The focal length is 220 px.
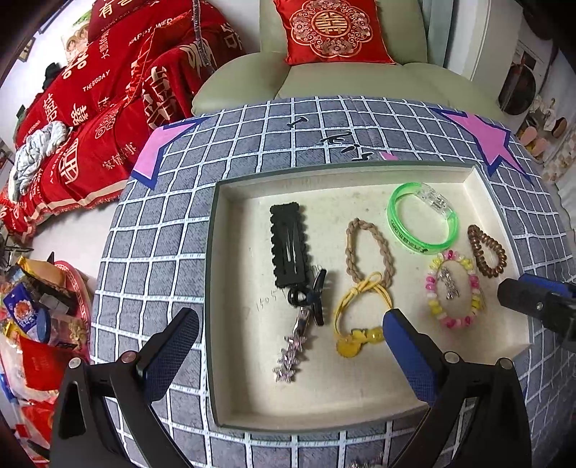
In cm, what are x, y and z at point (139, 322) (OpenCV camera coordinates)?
(-15.6, 7.9, 18.1)

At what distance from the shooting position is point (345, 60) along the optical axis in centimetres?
57.1

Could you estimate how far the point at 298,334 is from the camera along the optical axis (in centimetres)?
15.9

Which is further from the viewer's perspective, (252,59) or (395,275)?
(252,59)

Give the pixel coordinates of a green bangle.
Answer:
[421, 219]

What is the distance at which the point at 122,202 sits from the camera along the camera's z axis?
247 mm

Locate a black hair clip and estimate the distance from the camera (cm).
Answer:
[289, 248], 18.8 cm

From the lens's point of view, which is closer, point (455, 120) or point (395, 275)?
point (395, 275)

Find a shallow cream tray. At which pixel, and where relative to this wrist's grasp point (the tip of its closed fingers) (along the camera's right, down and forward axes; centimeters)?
(230, 396), offset (-4.7, 8.3, 1.0)

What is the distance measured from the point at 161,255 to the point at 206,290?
96 mm

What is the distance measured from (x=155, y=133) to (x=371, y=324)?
0.445 meters

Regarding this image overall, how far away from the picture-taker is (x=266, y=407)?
142 millimetres

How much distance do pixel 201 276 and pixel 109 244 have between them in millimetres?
158

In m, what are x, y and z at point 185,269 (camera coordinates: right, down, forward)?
(-0.102, 0.023, 0.199)

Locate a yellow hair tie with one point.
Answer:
(360, 316)

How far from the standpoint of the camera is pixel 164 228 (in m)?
0.224

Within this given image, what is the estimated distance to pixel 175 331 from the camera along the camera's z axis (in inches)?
3.29

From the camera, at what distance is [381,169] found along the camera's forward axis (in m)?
0.194

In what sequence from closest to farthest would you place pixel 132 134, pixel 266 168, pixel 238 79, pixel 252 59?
1. pixel 266 168
2. pixel 238 79
3. pixel 252 59
4. pixel 132 134

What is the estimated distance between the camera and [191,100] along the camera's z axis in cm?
57.6

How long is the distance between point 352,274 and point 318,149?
0.504 feet

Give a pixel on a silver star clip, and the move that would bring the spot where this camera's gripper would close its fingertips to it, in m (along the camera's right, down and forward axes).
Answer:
(293, 345), offset (0.002, 0.040, 0.026)

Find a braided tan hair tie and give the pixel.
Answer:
(367,252)
